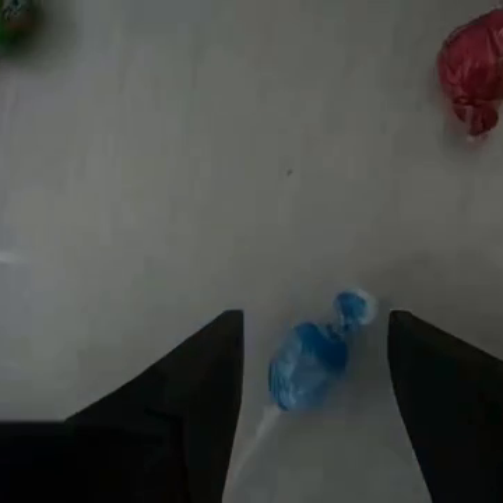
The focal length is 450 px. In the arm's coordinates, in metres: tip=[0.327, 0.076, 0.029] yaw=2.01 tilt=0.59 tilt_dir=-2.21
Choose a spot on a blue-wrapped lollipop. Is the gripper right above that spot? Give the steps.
Blue-wrapped lollipop: pixel (308, 359)
Where the gripper would land: (345, 332)
Error right in the picture ≈ -0.010 m
Error up in the picture ≈ -0.007 m
Picture right, in the arm's axes = (cos(yaw), sin(yaw)) = (cos(2.01), sin(2.01)) = (-0.425, 0.905)
Picture up, in the arm's axes = (-sin(yaw), cos(yaw)) = (-0.905, -0.425)
Move = error right × picture right + error up × picture up = -0.010 × (-0.425, 0.905) + (-0.007) × (-0.905, -0.425) = (0.011, -0.006) m
Target = tip + move = (0.327, 0.076) + (0.011, -0.006) = (0.338, 0.070) m
Length of the move = √(0.011² + (-0.006)²) = 0.013 m
Lined up (within 0.02 m)? 0.013 < 0.02, so yes
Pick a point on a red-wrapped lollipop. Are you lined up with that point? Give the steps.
Red-wrapped lollipop: pixel (478, 69)
Where the gripper would land: (345, 332)
Error right in the picture ≈ 0.041 m
Error up in the picture ≈ 0.070 m
Picture right, in the arm's axes = (cos(yaw), sin(yaw)) = (cos(2.01), sin(2.01)) = (-0.425, 0.905)
Picture up, in the arm's axes = (-sin(yaw), cos(yaw)) = (-0.905, -0.425)
Move = error right × picture right + error up × picture up = 0.041 × (-0.425, 0.905) + 0.070 × (-0.905, -0.425) = (-0.081, 0.007) m
Target = tip + move = (0.327, 0.076) + (-0.081, 0.007) = (0.246, 0.083) m
Length of the move = √((-0.081)² + 0.007²) = 0.081 m
Lined up (within 0.02 m)? 0.081 ≥ 0.02, so no
